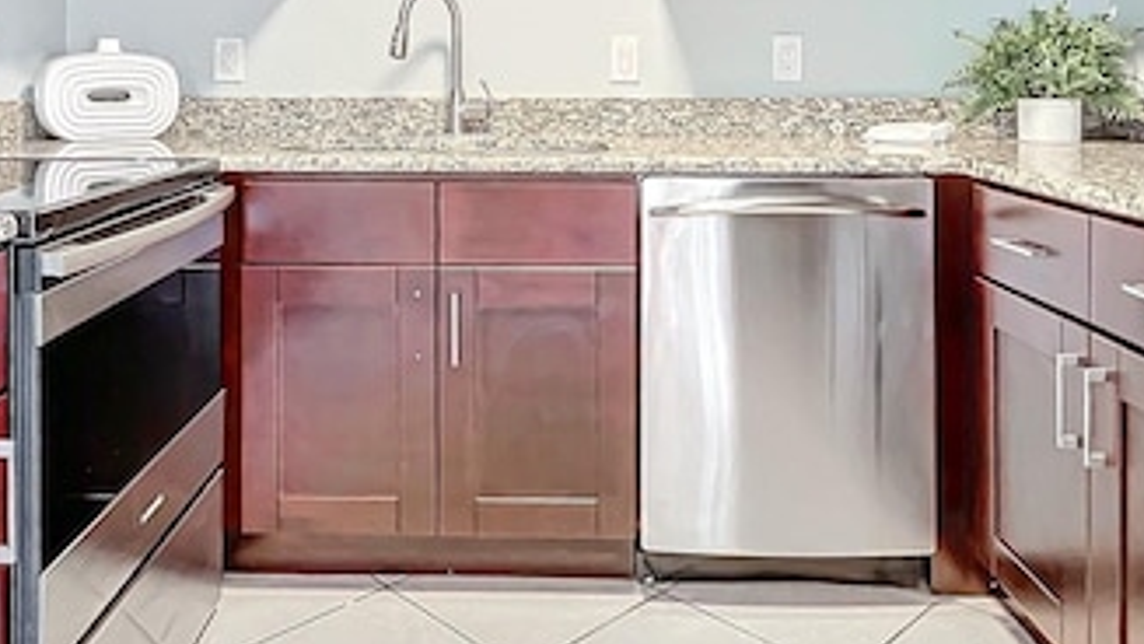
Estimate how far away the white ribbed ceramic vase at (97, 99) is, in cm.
260.9
